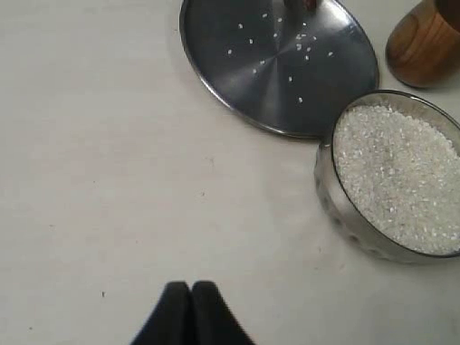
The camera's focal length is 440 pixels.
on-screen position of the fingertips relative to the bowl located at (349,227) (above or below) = Below.
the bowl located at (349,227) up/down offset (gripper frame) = Down 63 millimetres.
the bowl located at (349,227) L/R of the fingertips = Right.
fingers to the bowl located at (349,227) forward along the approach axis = 197 millimetres.
